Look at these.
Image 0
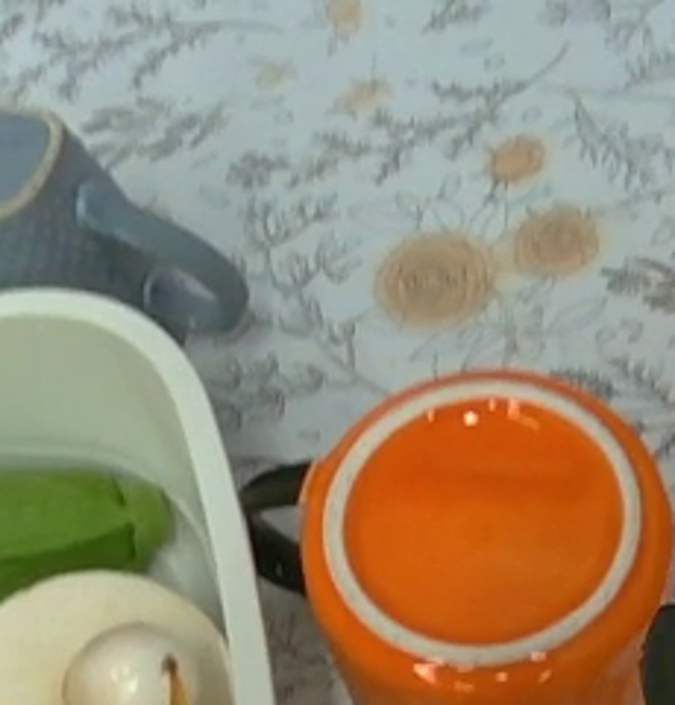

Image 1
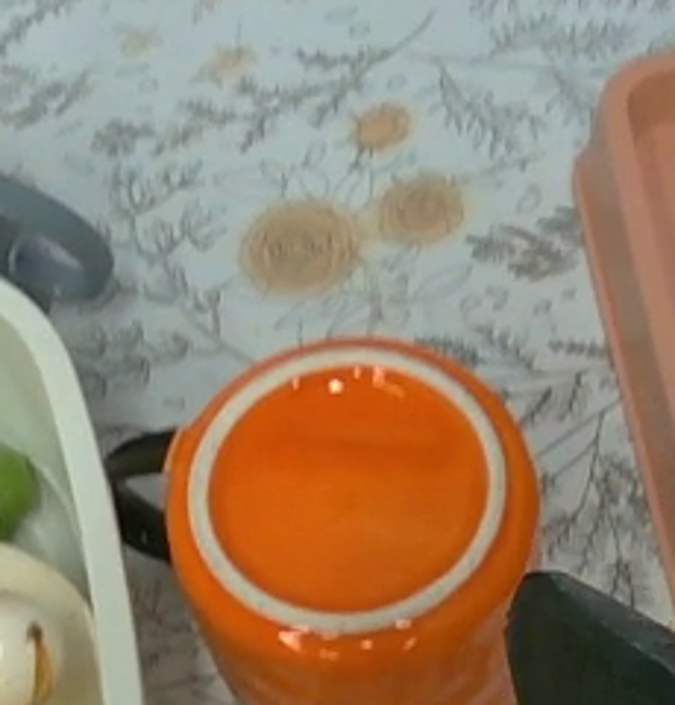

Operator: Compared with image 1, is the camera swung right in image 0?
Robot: no
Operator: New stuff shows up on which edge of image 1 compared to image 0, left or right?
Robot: right
